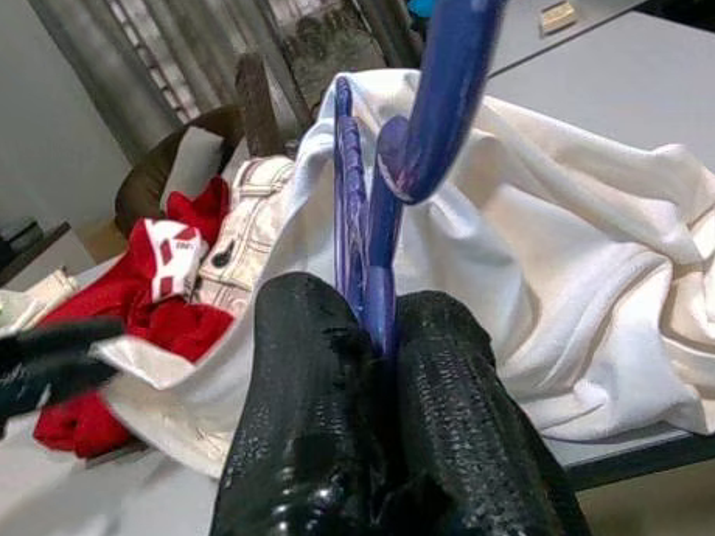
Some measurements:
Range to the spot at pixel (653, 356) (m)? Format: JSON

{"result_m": 0.248}

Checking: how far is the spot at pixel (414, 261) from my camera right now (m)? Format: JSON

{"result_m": 0.258}

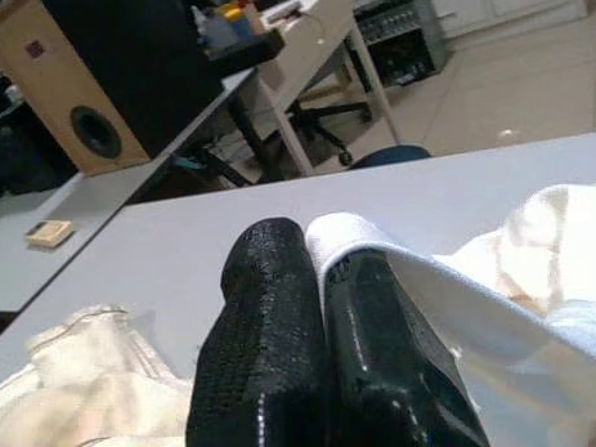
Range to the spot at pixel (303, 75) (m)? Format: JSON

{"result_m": 1.237}

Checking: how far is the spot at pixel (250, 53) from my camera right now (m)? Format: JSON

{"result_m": 1.089}

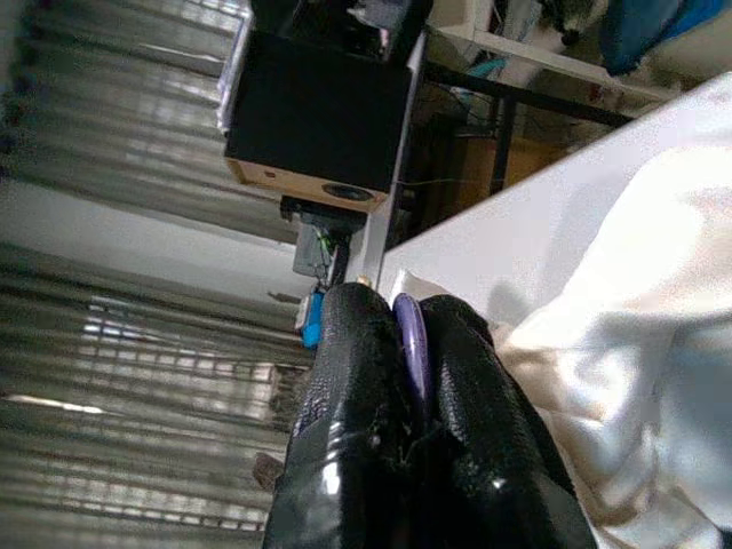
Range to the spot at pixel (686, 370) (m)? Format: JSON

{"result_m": 0.156}

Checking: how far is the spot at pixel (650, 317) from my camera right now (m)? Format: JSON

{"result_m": 0.153}

